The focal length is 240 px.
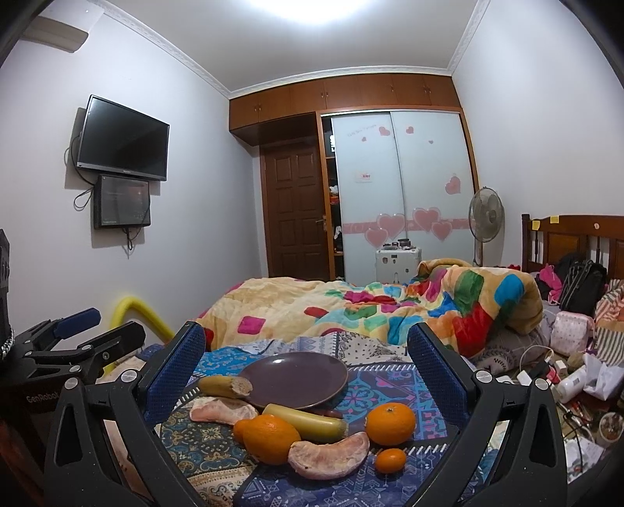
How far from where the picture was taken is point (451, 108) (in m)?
1.765

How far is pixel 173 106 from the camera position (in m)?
1.453

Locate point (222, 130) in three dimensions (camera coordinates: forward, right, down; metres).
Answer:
(2.218, -0.889, -1.381)

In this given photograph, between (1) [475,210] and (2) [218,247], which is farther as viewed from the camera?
(2) [218,247]

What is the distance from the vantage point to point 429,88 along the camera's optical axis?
1789 mm

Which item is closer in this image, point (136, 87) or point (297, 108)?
point (136, 87)

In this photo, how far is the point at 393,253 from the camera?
1.807m

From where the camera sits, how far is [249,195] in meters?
2.880

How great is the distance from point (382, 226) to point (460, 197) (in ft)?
2.797

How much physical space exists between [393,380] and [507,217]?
6.081ft

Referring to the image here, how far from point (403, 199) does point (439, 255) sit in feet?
2.058

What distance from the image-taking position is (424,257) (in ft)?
6.728

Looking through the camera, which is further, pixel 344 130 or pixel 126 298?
pixel 344 130

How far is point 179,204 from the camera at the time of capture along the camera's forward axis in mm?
1656

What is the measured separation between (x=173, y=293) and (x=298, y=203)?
186.9 cm

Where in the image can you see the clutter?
[565, 382]

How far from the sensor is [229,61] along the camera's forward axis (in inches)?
65.23

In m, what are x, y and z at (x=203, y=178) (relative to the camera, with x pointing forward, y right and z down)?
(1.962, -0.914, -0.723)
